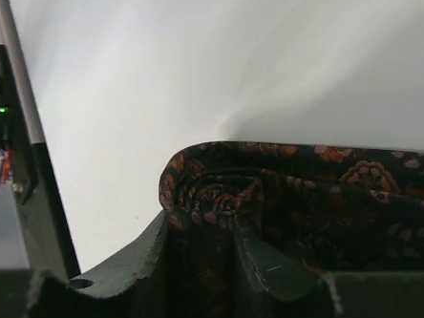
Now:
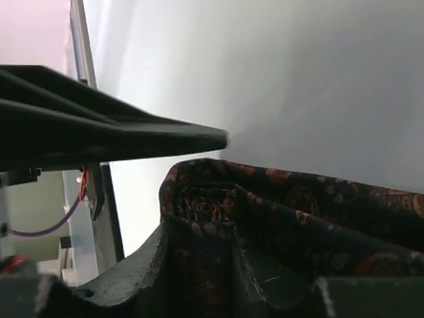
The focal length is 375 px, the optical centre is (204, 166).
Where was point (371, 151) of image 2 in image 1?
out of view
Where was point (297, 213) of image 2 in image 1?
[372, 192]
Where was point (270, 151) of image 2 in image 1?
[312, 133]
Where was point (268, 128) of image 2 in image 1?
[309, 110]
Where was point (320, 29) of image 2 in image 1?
[383, 13]
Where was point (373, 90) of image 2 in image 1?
out of view
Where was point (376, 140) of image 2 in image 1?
out of view
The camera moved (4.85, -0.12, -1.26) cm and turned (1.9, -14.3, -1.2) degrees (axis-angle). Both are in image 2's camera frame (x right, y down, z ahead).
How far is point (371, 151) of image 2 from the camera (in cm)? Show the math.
In image 1: out of view, so can't triangulate
Depth ≈ 9.6 cm
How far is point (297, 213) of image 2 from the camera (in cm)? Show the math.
In image 1: (372, 192)
Lens distortion: small
Without the rotation = (372, 192) rotated by (-1.9, 14.3, 1.2) degrees = (502, 215)
Disparity in x = 502 − 297 = 205 px
Pixels from centre = 502 − 204 = 298 px
Depth = (focal length × move right − pixels from centre × move ahead) ÷ disparity = (375 × 4.85 − 298 × (-1.26)) ÷ 205 = (1818.75 − (-375.48)) ÷ 205 = 2194.23 ÷ 205 = 10.7 cm
